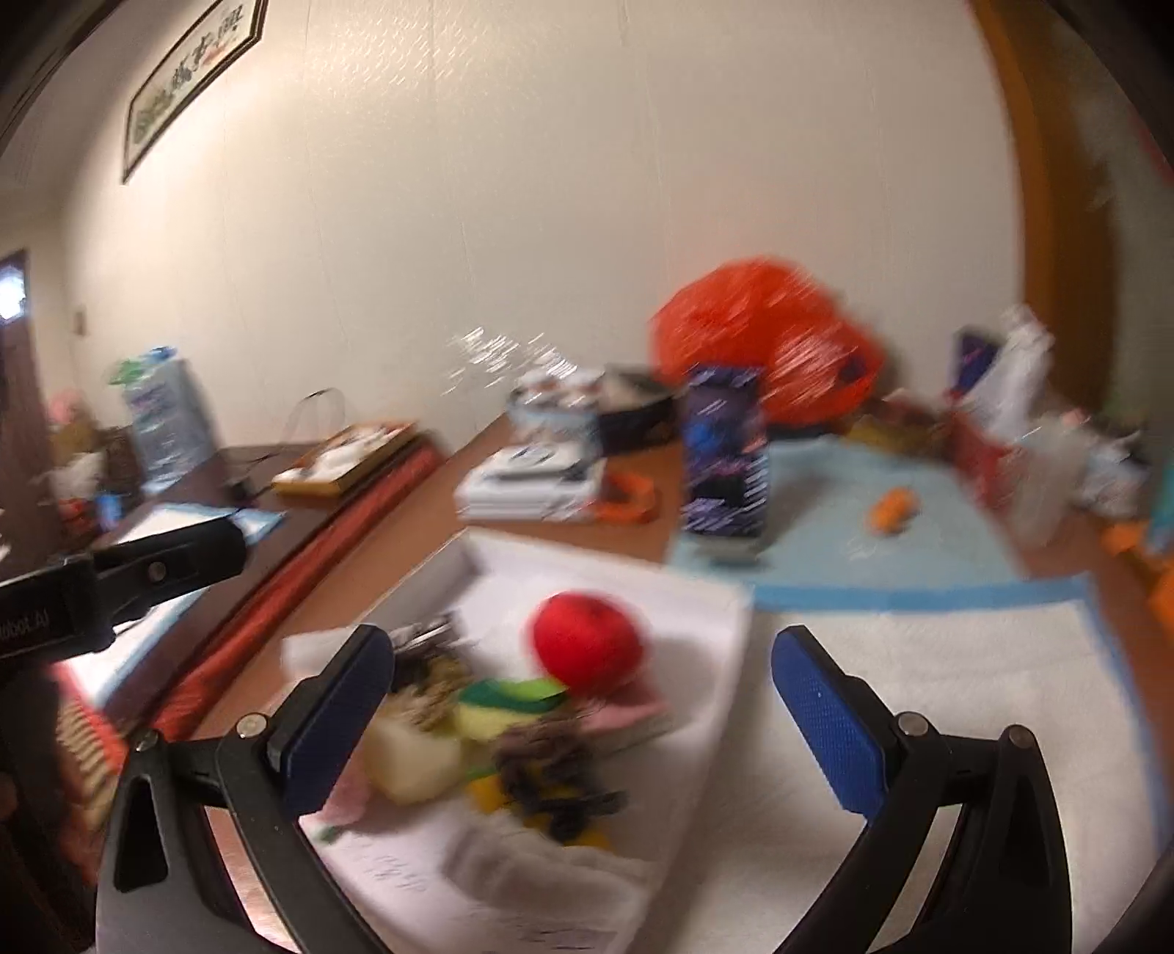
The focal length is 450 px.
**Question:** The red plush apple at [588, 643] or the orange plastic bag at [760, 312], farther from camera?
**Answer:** the orange plastic bag

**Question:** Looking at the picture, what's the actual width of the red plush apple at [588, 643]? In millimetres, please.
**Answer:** 61 mm

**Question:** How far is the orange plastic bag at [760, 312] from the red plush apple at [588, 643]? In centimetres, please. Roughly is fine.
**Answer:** 46 cm

